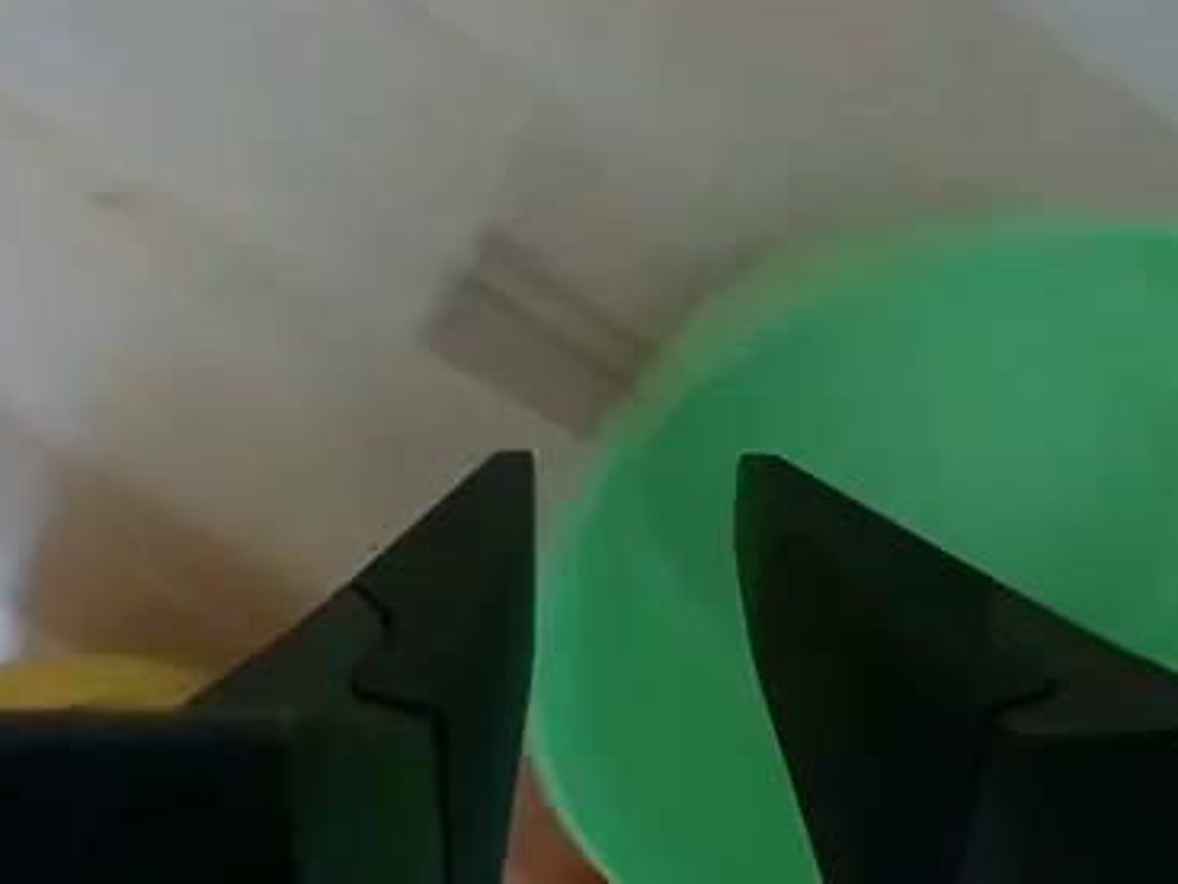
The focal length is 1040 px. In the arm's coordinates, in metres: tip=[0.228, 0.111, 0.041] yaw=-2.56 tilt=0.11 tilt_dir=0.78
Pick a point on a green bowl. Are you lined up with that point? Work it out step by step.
Green bowl: at (1166, 421)
Where the gripper would land: (637, 315)
Offset right in the image ≈ 0.077 m
Offset up in the image ≈ -0.012 m
Image right, in the arm's axes = (cos(yaw), sin(yaw)) = (cos(-2.56), sin(-2.56)) = (-0.836, -0.549)
Image up, in the arm's axes = (-sin(yaw), cos(yaw)) = (0.549, -0.836)
Move = offset right × image right + offset up × image up = 0.077 × (-0.836, -0.549) + (-0.012) × (0.549, -0.836) = (-0.071, -0.032) m
Goal = tip + move = (0.228, 0.111) + (-0.071, -0.032) = (0.157, 0.079) m
Distance to move = √((-0.071)² + (-0.032)²) = 0.078 m
Lined up (within 0.02 m)? 0.078 ≥ 0.02, so no
